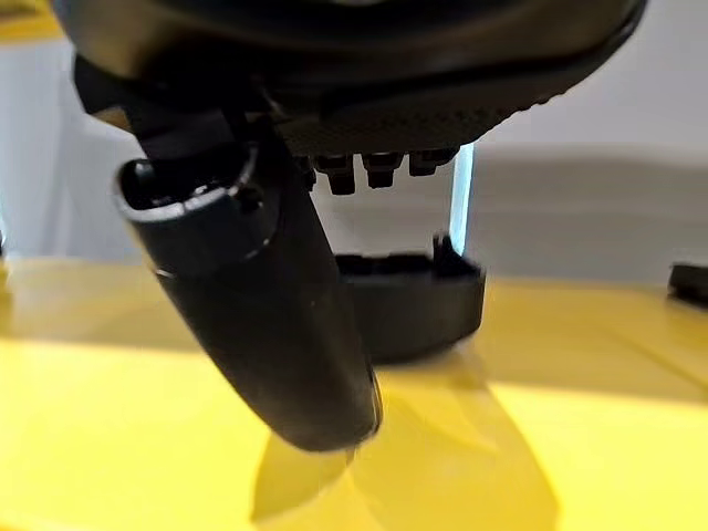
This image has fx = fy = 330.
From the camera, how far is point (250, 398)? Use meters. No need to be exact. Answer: Maybe 0.07 meters.
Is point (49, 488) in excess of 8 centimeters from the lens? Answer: Yes
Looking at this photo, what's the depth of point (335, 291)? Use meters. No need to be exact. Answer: It's 0.07 meters away.
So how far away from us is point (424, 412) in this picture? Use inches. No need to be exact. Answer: Depth: 5 inches.
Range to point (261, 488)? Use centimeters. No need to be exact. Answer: Somewhere near 10 centimeters.
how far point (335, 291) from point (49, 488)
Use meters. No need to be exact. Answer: I'd say 0.11 meters.
